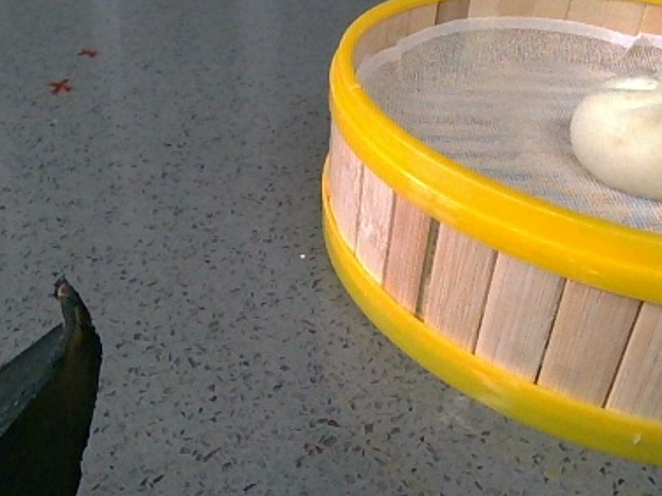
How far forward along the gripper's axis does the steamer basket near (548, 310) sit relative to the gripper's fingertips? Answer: roughly 6.0 cm
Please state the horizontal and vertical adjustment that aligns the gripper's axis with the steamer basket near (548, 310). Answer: 4.8 cm right / 4.5 cm down
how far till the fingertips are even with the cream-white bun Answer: roughly 13.7 cm
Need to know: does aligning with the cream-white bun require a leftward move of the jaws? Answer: no
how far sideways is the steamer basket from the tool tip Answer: 4.8 cm right
